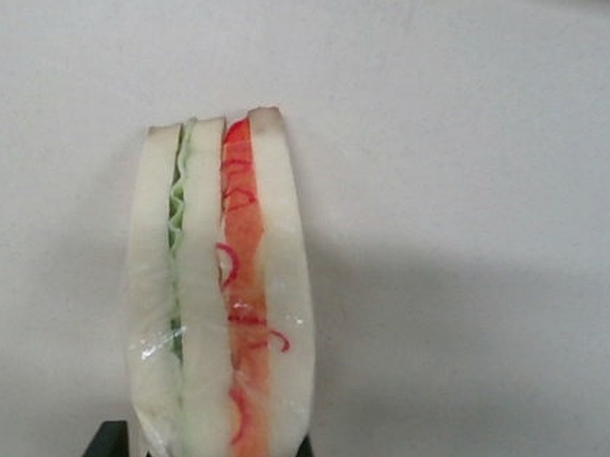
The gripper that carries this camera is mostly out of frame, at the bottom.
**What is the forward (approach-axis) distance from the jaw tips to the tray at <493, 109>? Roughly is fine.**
5 cm

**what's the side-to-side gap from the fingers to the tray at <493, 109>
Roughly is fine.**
10 cm to the right

